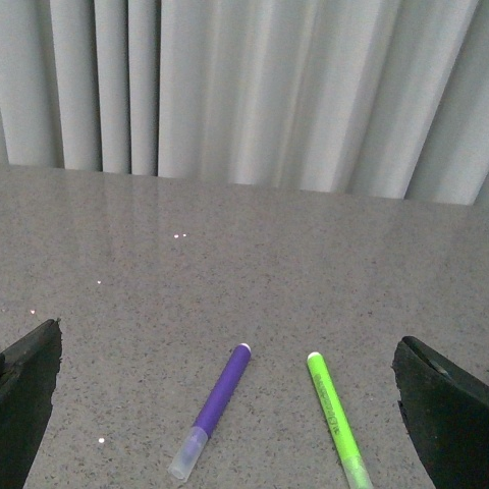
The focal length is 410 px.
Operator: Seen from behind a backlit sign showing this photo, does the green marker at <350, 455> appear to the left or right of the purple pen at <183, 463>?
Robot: left
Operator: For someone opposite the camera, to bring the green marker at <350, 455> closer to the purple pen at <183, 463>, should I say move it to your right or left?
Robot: right
